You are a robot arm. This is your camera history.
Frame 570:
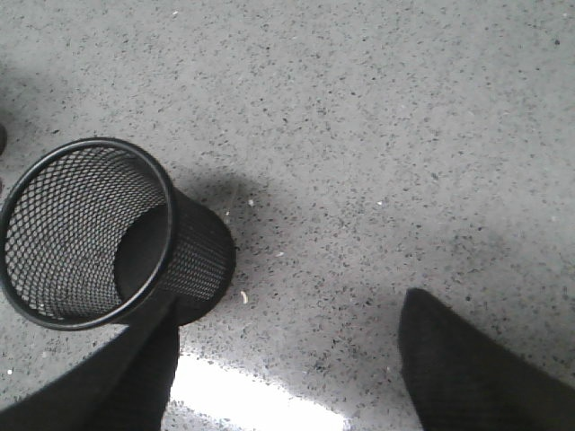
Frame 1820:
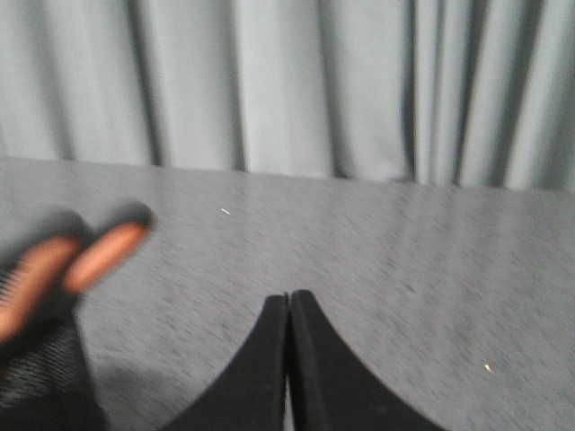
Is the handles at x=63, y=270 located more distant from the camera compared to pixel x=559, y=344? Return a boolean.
False
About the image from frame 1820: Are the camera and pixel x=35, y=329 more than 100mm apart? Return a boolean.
True
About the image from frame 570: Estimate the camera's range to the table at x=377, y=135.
About 289mm from the camera.
